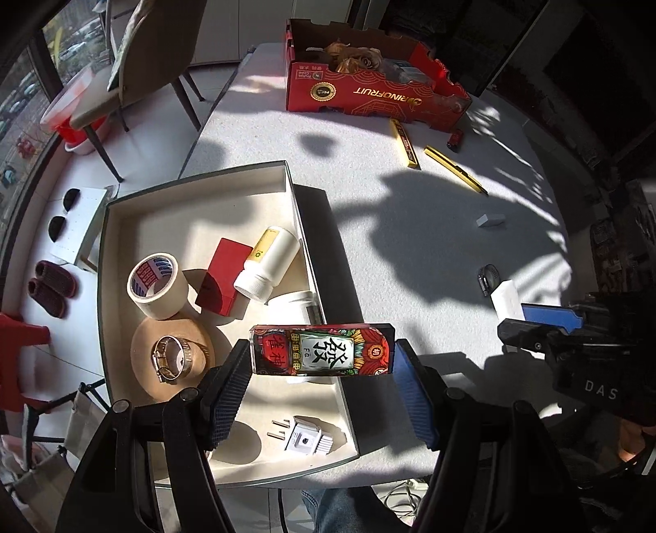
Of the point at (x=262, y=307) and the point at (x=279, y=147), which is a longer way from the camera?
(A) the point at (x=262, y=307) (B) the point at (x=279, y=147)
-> B
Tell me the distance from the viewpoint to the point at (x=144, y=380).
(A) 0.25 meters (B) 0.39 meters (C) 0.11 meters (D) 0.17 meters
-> D
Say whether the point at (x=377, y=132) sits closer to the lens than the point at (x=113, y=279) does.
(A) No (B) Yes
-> A
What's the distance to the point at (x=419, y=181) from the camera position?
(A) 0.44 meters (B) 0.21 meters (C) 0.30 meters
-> C
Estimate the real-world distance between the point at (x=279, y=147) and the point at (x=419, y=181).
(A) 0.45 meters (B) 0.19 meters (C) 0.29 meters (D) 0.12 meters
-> B
